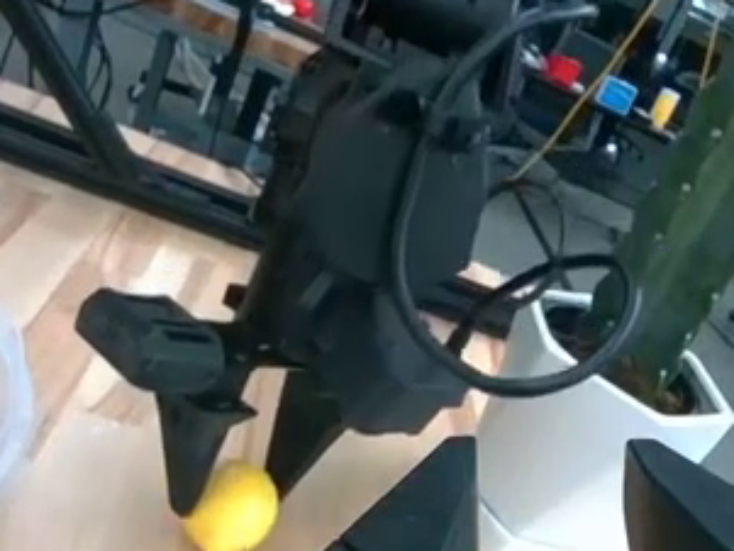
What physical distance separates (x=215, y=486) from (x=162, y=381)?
8.6 cm

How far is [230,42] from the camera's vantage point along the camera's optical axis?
1705 mm

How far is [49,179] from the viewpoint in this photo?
0.70 meters

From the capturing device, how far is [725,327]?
13.798ft

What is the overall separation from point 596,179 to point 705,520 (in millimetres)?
4761

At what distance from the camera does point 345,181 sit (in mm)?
308

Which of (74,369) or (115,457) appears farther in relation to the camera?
(74,369)

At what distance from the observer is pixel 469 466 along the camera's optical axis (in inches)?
3.60

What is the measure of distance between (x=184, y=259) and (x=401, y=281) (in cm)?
38.0

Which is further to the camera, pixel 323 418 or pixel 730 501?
pixel 323 418

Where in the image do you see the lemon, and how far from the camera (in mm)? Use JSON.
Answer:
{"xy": [230, 513], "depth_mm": 370}

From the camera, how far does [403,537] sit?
0.07 meters

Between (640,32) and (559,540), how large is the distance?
14.586 ft

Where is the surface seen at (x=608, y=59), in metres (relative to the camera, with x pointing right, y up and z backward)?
(1.367, 1.221, -4.430)

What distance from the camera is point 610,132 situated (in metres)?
4.53

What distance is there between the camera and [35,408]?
0.45 m

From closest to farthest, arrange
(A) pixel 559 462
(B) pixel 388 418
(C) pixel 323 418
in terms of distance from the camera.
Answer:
(B) pixel 388 418 < (C) pixel 323 418 < (A) pixel 559 462

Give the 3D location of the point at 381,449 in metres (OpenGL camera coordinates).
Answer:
(0.011, -0.115, -0.524)
